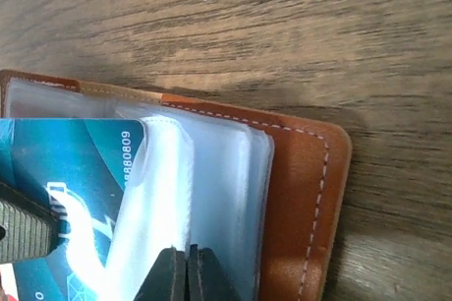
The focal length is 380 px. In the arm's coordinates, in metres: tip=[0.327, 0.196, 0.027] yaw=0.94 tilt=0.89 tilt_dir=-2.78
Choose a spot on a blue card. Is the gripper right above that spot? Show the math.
Blue card: pixel (71, 164)
Spot straight below the gripper: (186, 271)
Error right in the picture ≈ -0.045 m
Error up in the picture ≈ 0.024 m
Picture right, in the arm's axes = (cos(yaw), sin(yaw)) = (cos(0.94), sin(0.94)) = (0.590, 0.808)
Picture up, in the arm's axes = (-sin(yaw), cos(yaw)) = (-0.808, 0.590)
Move = error right * picture right + error up * picture up = -0.045 * (0.590, 0.808) + 0.024 * (-0.808, 0.590) = (-0.046, -0.022) m
New position = tip + move = (0.327, 0.196) + (-0.046, -0.022) = (0.281, 0.174) m
Distance to move = sqrt((-0.046)^2 + (-0.022)^2) = 0.051 m
Lined up (within 0.02 m)? 0.051 >= 0.02, so no
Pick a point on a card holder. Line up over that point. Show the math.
Card holder: pixel (313, 150)
Spot straight below the gripper: (186, 271)
Error right in the picture ≈ 0.027 m
Error up in the picture ≈ 0.031 m
Picture right, in the arm's axes = (cos(yaw), sin(yaw)) = (cos(0.94), sin(0.94)) = (0.590, 0.808)
Picture up, in the arm's axes = (-sin(yaw), cos(yaw)) = (-0.808, 0.590)
Move = error right * picture right + error up * picture up = 0.027 * (0.590, 0.808) + 0.031 * (-0.808, 0.590) = (-0.009, 0.040) m
New position = tip + move = (0.327, 0.196) + (-0.009, 0.040) = (0.318, 0.236) m
Distance to move = sqrt((-0.009)^2 + 0.040^2) = 0.041 m
Lined up already (within 0.02 m)? 0.041 >= 0.02, so no
